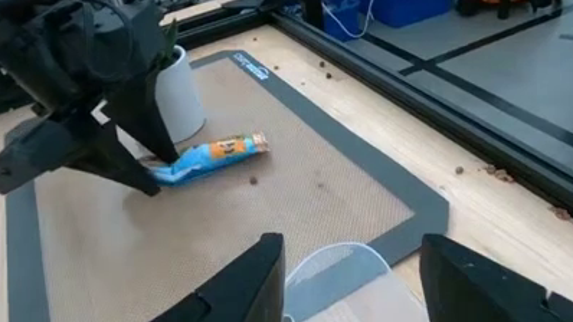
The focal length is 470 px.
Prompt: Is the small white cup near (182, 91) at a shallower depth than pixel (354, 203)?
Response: Nope.

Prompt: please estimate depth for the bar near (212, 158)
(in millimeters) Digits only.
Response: 395

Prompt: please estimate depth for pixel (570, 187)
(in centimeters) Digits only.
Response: 29.9

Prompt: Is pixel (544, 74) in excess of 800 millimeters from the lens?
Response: Yep.

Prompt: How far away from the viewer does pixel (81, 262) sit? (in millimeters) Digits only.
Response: 347

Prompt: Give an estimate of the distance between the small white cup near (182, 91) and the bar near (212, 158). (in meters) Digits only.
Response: 0.086

